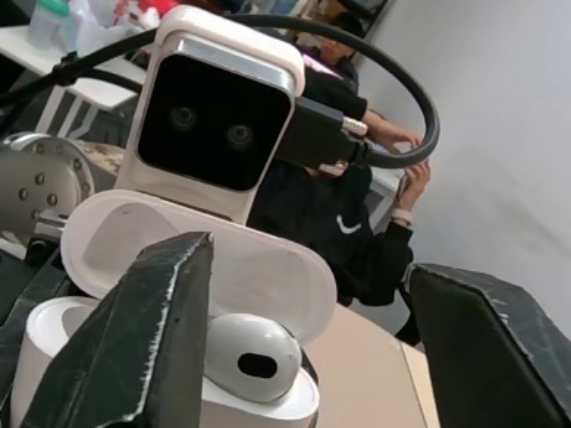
nearer item, point (x=303, y=98) vs point (x=533, y=324): point (x=533, y=324)
depth of point (x=467, y=315): 79 mm
point (x=203, y=337) z distance from camera: 92 mm
depth of point (x=195, y=425): 80 mm
3D distance between point (x=176, y=224) and point (x=203, y=337): 58 mm
point (x=176, y=224) observed depth: 146 mm
